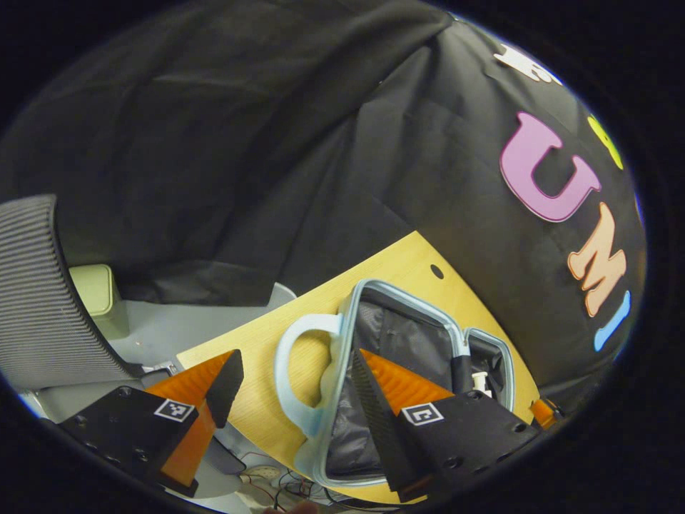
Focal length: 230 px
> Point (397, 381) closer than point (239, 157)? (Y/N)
Y
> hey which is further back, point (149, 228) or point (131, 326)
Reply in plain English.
The farther one is point (131, 326).
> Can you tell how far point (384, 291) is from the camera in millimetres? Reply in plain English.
315 mm from the camera.
